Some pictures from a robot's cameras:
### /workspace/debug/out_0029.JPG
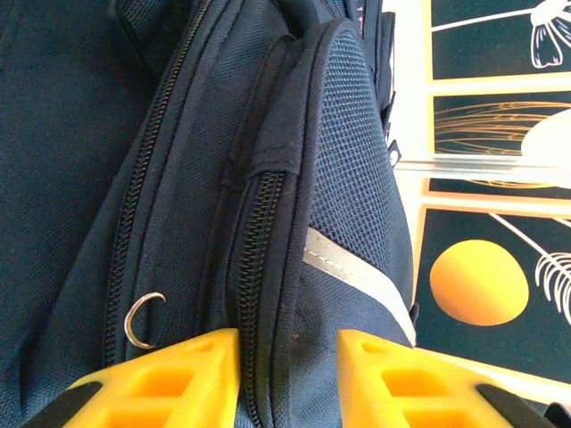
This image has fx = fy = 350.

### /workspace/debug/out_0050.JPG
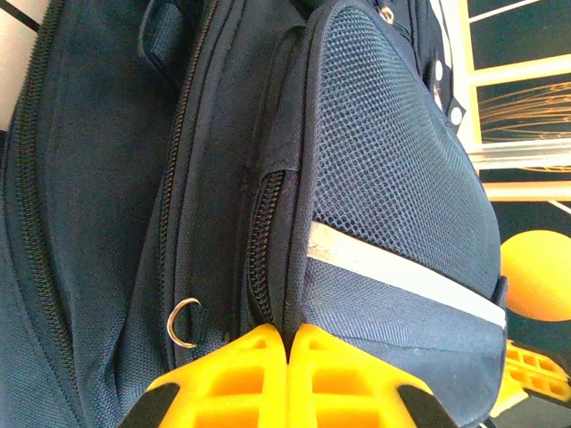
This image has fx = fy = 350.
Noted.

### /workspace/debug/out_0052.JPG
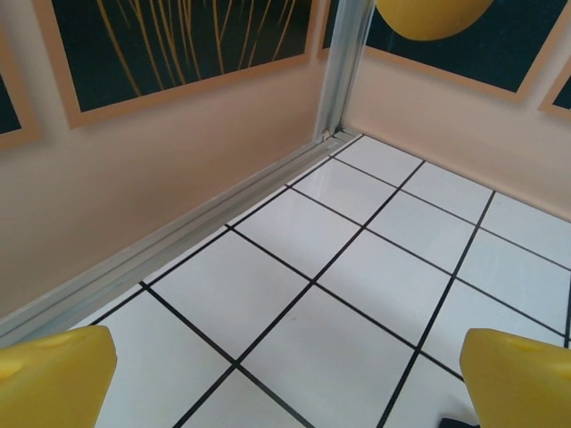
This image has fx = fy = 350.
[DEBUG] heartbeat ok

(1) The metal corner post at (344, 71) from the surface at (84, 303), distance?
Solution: ~0.463 meters
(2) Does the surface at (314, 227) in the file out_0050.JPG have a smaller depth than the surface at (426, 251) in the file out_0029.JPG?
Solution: yep
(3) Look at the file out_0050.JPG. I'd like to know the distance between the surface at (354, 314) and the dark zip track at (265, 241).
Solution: ~0.042 meters
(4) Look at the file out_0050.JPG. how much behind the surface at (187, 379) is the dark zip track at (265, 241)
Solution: ~0.034 meters
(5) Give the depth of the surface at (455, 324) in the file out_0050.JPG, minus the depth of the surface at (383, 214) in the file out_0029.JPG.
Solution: 0.054 meters
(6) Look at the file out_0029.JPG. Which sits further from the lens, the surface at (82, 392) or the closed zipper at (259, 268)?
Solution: the closed zipper at (259, 268)
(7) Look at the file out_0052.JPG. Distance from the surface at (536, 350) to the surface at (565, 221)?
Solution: ~0.463 meters
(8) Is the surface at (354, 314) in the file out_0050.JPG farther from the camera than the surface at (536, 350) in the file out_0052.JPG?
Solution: yep
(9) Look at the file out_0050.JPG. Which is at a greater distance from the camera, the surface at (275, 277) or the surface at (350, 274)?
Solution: the surface at (350, 274)
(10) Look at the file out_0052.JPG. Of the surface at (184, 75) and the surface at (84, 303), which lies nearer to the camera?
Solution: the surface at (84, 303)
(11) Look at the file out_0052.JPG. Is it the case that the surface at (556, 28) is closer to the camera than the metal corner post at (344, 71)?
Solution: yep
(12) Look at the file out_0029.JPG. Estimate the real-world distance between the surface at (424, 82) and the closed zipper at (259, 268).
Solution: ~0.613 meters
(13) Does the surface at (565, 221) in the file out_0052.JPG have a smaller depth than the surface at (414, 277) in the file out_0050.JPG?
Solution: nope
